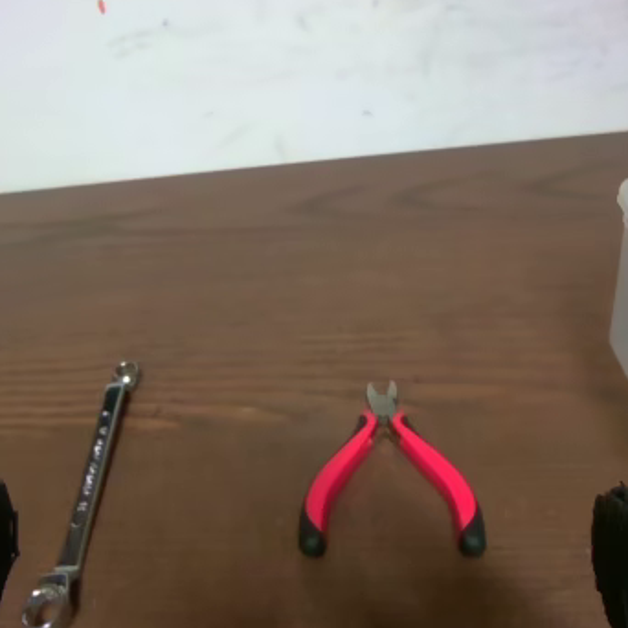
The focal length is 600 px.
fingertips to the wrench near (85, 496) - 239 mm.
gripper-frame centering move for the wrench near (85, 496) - Left: 110 mm, down: 145 mm.
